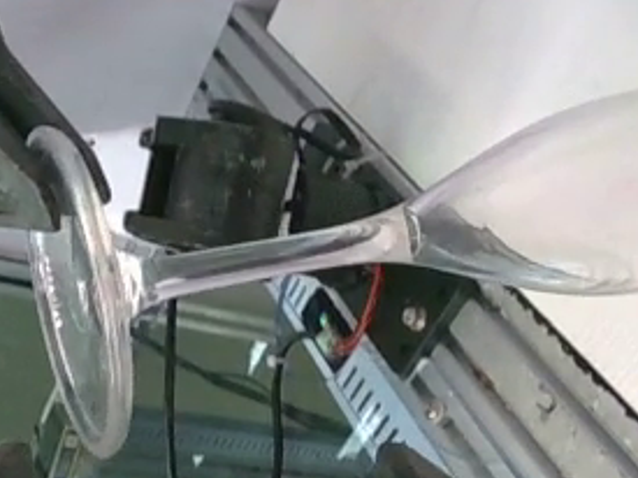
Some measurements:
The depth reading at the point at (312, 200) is 529 mm.
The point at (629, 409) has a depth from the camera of 404 mm.
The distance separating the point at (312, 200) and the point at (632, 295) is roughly 188 mm.
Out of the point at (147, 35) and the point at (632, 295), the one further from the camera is the point at (147, 35).
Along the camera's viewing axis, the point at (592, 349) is 424 mm out.
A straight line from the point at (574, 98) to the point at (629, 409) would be 158 mm long.
